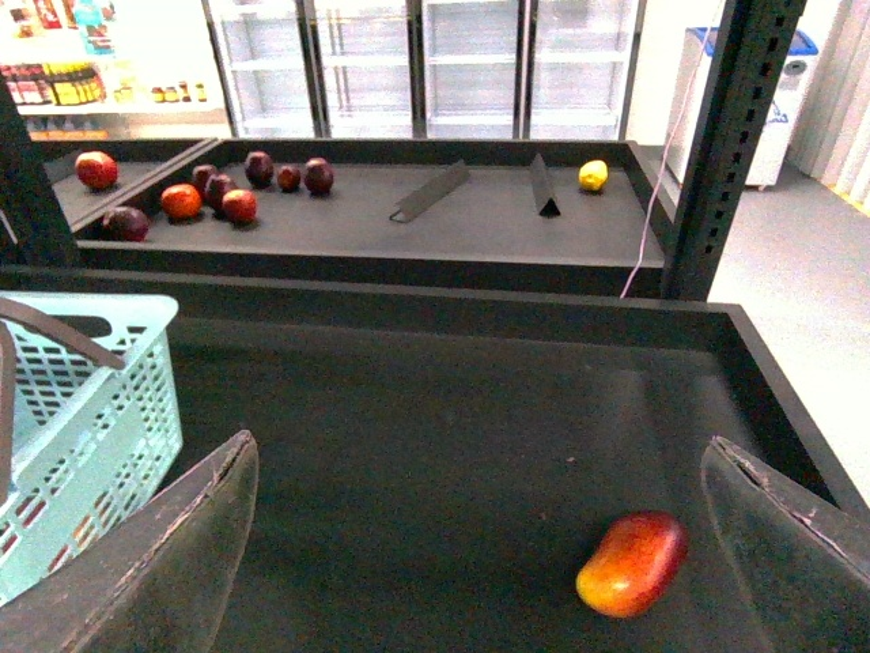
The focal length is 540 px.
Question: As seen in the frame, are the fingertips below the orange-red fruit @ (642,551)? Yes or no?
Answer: No.

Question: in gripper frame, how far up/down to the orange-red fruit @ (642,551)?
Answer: It's 12.6 in down.

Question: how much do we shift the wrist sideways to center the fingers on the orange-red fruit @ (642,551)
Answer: I'd say 6.6 in to the right.

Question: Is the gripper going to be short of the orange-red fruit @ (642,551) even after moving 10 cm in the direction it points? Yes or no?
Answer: Yes.

